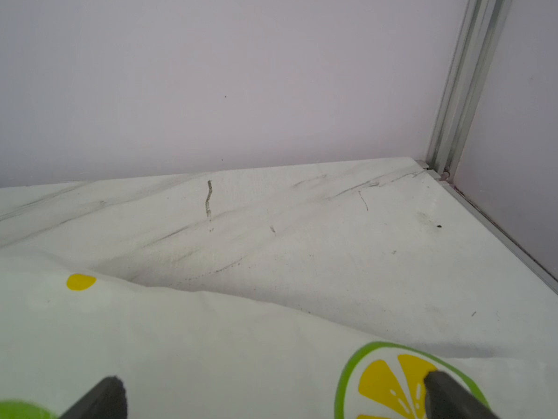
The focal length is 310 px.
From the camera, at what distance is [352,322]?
0.231m

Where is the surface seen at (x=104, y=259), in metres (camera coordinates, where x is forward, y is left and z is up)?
(0.275, 0.155, -0.041)

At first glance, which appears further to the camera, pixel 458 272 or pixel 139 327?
pixel 458 272

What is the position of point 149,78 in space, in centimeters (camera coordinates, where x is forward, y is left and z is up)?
(35.5, 14.9, 14.0)

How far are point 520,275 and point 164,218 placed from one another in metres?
0.328

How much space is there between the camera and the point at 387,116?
42.9 centimetres

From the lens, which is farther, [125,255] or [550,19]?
[550,19]

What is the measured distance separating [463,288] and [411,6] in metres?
0.296

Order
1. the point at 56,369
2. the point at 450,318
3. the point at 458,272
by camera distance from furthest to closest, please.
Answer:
the point at 458,272
the point at 450,318
the point at 56,369

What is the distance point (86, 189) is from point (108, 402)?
34.4 centimetres

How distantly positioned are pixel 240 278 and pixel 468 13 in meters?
0.383

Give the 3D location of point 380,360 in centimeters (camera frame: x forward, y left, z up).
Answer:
(14.2, -4.5, -6.3)

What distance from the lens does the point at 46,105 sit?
1.152 ft

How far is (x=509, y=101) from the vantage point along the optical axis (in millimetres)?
357

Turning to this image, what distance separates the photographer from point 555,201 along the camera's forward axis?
0.317 meters

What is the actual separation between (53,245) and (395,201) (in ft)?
1.142

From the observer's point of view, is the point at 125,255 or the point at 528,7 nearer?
the point at 125,255

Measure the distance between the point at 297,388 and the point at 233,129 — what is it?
32.3cm

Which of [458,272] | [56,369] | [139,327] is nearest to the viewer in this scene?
[56,369]

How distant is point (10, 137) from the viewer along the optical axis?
1.185 feet

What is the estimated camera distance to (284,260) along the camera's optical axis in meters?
0.277

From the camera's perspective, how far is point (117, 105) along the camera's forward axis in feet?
1.194

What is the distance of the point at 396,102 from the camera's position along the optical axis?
0.421 meters
